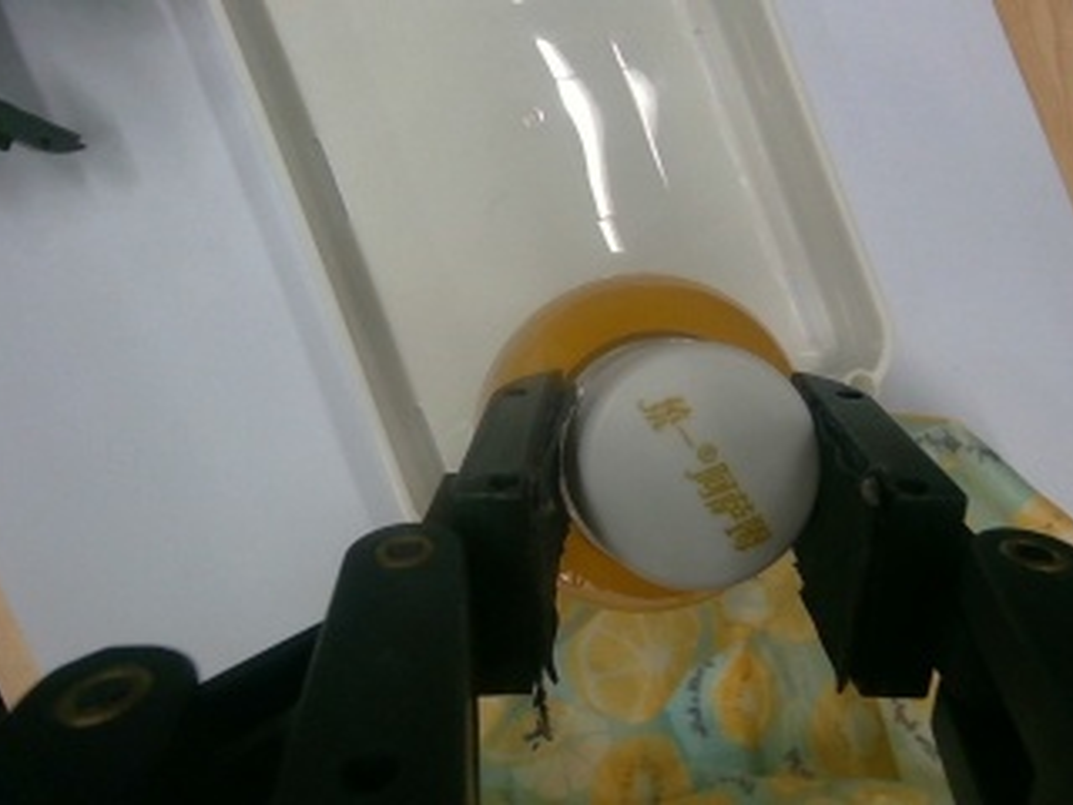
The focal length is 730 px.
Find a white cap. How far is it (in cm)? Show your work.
Position in the image: (689, 444)
Edge pixels: (565, 464), (816, 464)
Size in pixels = 816 - 565 = 251 px
Real size: about 3.3 cm
Distance from the camera = focal length * real size / size in pixels = 730 * 3.3 / 251 = 9.6 cm
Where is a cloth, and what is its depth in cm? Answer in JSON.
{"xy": [699, 712], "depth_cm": 31.0}
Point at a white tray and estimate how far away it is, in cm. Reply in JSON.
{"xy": [538, 145], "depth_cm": 30.6}
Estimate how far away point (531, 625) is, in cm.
7.9
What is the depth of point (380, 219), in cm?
29.2
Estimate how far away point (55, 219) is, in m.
0.27
